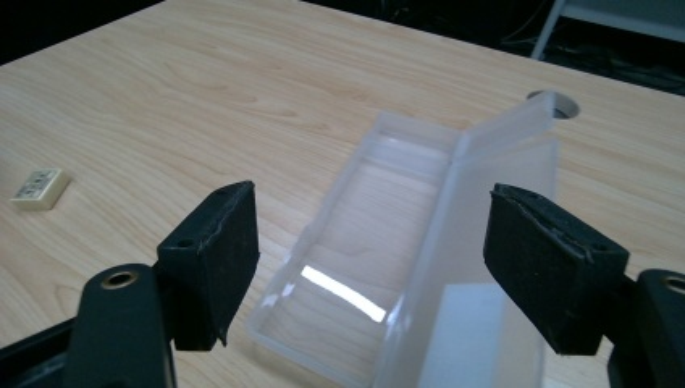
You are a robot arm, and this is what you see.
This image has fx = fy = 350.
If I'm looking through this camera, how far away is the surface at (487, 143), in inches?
10.3in
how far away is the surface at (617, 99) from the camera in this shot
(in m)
0.362m
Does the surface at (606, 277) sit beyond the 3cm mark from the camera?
Yes
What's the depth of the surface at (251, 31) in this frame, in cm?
45.4cm
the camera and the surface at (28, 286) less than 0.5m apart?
Yes
